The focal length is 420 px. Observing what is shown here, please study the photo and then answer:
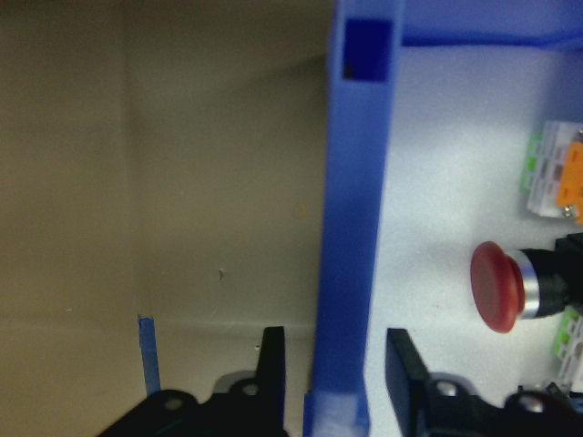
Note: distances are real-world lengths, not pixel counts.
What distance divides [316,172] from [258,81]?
0.055m

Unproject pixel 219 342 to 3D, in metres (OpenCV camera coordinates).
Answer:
(-0.046, 0.075, 0.254)

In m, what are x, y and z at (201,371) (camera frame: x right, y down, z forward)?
(-0.058, 0.095, 0.261)

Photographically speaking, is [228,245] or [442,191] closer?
[442,191]

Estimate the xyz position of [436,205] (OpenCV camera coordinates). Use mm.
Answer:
(65, -6, 194)

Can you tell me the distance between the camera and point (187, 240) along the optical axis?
0.779 ft

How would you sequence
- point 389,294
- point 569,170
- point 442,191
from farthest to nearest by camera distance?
point 389,294, point 442,191, point 569,170

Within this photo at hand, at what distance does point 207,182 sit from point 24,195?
10.5 cm

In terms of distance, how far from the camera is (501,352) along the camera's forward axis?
216mm

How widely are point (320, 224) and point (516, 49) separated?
121 millimetres

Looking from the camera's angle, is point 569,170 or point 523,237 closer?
point 569,170

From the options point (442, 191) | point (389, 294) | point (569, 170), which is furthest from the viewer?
point (389, 294)

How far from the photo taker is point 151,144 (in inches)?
8.86

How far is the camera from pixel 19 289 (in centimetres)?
25.2

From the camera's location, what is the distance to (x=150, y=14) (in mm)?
208

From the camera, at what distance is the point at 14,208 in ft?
0.783

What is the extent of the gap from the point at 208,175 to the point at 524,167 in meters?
0.152

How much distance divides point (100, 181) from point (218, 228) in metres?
0.069

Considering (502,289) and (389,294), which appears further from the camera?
(389,294)

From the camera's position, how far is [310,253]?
0.771ft

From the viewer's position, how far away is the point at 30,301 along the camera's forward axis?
25.4 centimetres

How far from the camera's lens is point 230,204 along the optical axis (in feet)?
0.755

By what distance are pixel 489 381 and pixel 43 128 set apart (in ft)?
0.894
